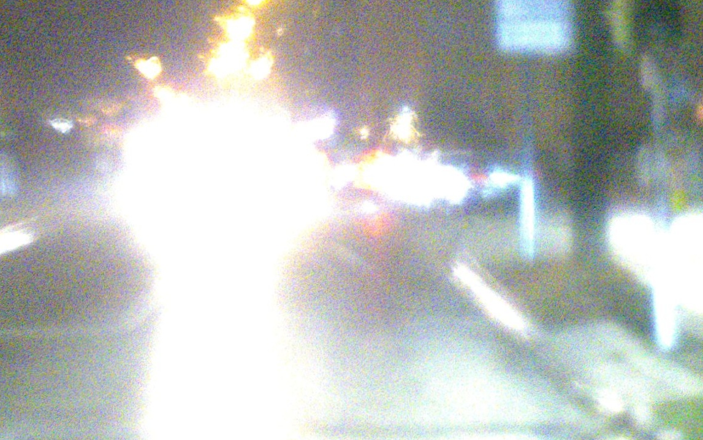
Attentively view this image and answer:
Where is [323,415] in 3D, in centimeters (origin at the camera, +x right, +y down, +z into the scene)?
(-15, 109, 1182)

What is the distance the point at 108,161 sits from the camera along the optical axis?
70.7 meters

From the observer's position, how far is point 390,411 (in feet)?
41.9

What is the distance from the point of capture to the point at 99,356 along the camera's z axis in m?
15.2

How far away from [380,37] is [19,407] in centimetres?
1332

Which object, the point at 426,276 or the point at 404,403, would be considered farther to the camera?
the point at 426,276

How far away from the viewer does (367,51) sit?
25.2 meters

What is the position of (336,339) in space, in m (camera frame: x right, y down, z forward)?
(-0.12, 0.94, 16.65)

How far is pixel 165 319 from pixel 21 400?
552 centimetres

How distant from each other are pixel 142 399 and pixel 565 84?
43.5 feet

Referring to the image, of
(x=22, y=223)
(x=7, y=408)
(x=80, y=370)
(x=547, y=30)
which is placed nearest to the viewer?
(x=7, y=408)

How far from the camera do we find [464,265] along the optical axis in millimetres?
25256

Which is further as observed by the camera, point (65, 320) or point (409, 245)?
point (409, 245)

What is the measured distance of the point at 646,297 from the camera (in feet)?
59.2

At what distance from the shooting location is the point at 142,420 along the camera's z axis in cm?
1195

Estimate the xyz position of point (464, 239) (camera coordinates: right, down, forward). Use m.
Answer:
(1.36, 0.22, 25.37)

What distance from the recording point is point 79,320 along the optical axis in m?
18.5

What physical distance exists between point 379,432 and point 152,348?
513 cm

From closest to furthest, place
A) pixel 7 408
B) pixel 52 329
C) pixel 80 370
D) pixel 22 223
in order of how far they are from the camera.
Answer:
pixel 7 408 → pixel 80 370 → pixel 52 329 → pixel 22 223

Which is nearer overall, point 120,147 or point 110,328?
point 110,328

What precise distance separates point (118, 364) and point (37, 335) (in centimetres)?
174

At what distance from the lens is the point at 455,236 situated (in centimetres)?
2531

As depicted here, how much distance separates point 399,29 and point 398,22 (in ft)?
0.27
